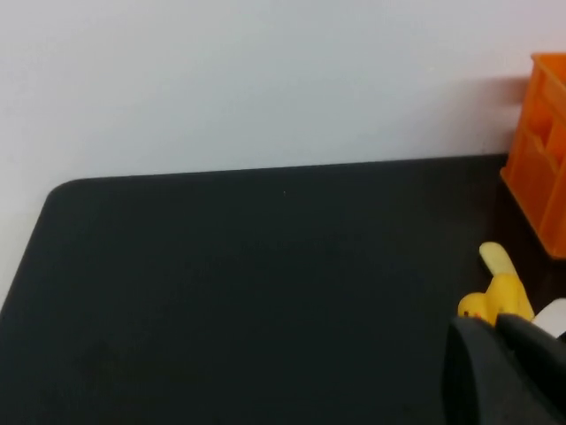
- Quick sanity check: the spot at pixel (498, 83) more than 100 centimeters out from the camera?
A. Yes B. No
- B
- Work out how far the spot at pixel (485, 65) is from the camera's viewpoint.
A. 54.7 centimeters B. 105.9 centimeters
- A
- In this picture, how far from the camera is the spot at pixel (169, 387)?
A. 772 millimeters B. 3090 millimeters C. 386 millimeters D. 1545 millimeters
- C
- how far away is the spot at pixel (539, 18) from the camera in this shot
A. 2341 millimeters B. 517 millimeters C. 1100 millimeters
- B
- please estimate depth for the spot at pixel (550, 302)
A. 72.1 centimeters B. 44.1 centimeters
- B
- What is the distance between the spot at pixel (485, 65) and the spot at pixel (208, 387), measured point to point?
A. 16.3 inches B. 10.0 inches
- A
